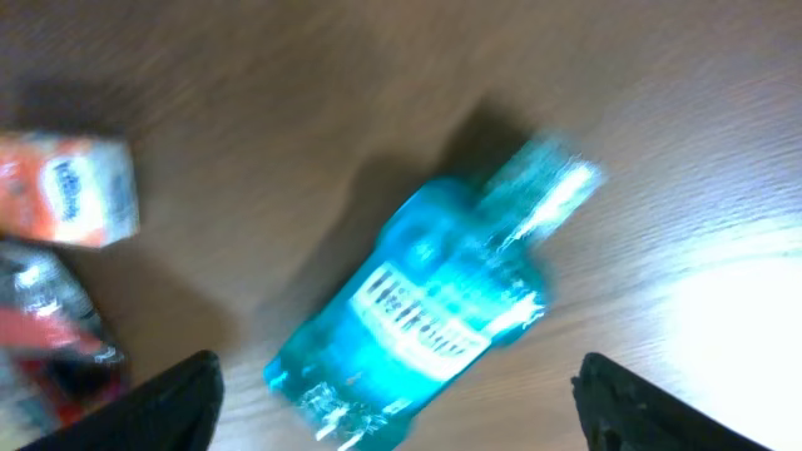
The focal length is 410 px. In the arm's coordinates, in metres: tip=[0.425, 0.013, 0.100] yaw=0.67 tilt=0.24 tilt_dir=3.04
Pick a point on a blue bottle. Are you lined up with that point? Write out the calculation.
Blue bottle: pixel (441, 300)
Going straight down, the gripper lands at: (429, 265)
Gap right in the image ~ 0.005 m
Gap up in the image ~ -0.013 m
Image right, in the arm's axes = (cos(yaw), sin(yaw)) = (cos(0.67), sin(0.67)) = (0.784, 0.621)
Image up, in the arm's axes = (-sin(yaw), cos(yaw)) = (-0.621, 0.784)
Move = gap right * image right + gap up * image up = 0.005 * (0.784, 0.621) + (-0.013) * (-0.621, 0.784) = (0.012, -0.007) m
Target = tip + move = (0.425, 0.013) + (0.012, -0.007) = (0.437, 0.006) m
Length of the move = sqrt(0.012**2 + (-0.007)**2) = 0.014 m
Lined up (within 0.02 m)? 0.014 < 0.02, so yes
